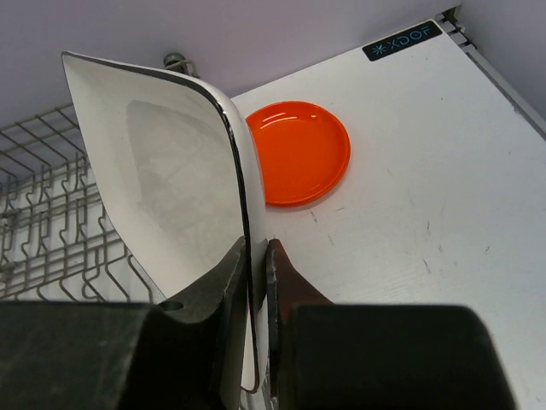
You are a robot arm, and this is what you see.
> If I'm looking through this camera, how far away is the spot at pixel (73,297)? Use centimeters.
approximately 41.6 cm
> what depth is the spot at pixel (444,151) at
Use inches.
approximately 15.6 in
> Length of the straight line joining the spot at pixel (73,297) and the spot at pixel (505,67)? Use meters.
approximately 0.638 m
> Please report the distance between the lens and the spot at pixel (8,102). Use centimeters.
approximately 41.8 cm
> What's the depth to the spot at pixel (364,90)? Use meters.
approximately 0.459 m
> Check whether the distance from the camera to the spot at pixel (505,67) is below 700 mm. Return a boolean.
true
